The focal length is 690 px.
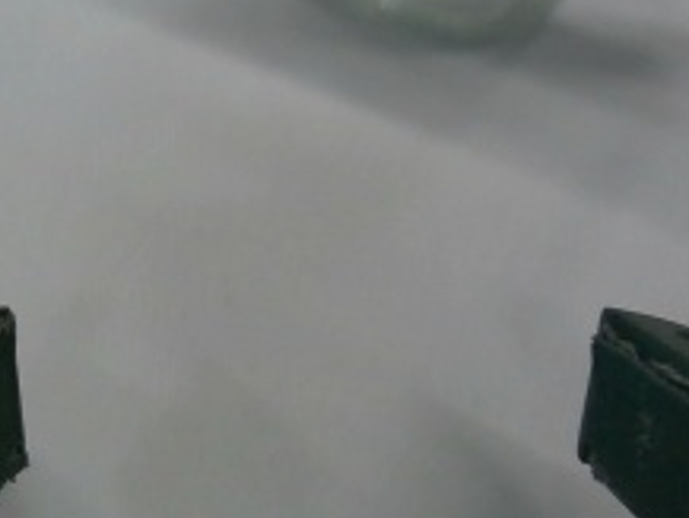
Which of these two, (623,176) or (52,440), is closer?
(52,440)

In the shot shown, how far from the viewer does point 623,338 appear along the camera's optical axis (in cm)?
9.0

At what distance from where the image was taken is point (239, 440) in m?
0.120

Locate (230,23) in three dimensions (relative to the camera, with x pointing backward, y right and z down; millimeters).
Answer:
(-180, -30, -61)

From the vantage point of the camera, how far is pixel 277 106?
164 mm

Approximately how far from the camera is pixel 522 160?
0.524 feet

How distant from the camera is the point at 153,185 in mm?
147

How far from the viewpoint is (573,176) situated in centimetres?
15.8

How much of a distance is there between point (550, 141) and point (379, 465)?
0.281 ft

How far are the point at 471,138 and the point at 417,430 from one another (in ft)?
0.234

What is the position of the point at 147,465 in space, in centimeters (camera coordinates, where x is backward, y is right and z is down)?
(-11.5, -3.4, 3.6)

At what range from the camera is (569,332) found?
136 millimetres

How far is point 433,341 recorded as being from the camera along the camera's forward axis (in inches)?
5.22

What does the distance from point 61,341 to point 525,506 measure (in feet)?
0.287

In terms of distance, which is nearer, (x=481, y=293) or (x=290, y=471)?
(x=290, y=471)

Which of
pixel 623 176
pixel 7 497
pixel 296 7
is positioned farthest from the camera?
pixel 296 7

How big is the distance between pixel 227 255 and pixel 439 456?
56 mm

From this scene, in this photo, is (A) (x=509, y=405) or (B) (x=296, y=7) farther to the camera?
(B) (x=296, y=7)

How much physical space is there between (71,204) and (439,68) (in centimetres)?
9.3

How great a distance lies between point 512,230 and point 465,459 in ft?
0.166

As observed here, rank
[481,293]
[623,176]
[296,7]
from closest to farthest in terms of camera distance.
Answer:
1. [481,293]
2. [623,176]
3. [296,7]

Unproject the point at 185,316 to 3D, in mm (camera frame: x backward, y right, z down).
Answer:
(-130, -31, 11)

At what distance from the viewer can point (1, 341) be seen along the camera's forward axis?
0.266ft
